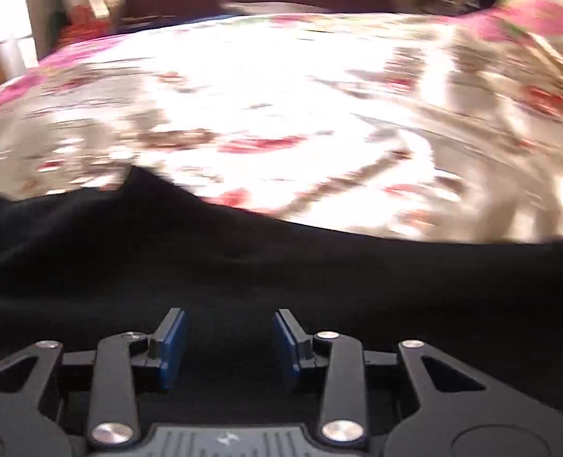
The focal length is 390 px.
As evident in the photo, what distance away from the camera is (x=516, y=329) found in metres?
0.205

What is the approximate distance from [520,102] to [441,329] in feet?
1.593

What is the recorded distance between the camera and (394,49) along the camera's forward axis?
72.1cm

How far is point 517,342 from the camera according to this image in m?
0.199

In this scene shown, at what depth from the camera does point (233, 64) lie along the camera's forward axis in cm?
71.2

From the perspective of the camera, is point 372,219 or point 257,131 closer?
point 372,219

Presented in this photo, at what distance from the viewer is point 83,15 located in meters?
1.913

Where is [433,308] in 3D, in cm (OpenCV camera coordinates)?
(8.8, 4.5, 21.0)

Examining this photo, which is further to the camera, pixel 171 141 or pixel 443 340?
pixel 171 141

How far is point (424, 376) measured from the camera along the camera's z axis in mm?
76

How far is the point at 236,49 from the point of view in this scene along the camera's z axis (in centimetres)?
81.1

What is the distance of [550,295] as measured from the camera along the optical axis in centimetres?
20.9

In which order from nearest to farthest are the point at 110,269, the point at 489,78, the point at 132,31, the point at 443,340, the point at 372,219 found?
the point at 443,340 < the point at 110,269 < the point at 372,219 < the point at 489,78 < the point at 132,31

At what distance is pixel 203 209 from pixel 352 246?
113 millimetres

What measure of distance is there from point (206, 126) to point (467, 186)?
1.061ft

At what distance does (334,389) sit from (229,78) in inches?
25.48

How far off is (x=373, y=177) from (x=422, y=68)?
390mm

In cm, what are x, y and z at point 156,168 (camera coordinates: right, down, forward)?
(-13.5, -6.5, 40.8)

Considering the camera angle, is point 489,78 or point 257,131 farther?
point 489,78

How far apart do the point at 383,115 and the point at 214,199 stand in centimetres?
26.1

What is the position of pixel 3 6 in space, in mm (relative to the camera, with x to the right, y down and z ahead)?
(-1582, -1336, 1591)

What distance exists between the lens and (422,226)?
0.302 meters

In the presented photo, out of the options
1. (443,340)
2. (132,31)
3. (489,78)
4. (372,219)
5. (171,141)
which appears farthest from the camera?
(132,31)
